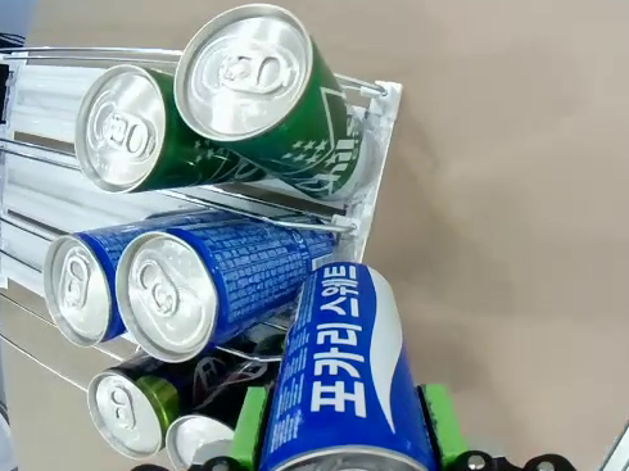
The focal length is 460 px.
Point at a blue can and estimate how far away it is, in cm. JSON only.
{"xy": [348, 469], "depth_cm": 10.3}
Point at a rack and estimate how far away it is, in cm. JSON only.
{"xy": [45, 199], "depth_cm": 35.0}
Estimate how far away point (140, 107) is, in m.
0.160
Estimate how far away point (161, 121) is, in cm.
15.9
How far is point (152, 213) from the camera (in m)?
0.319
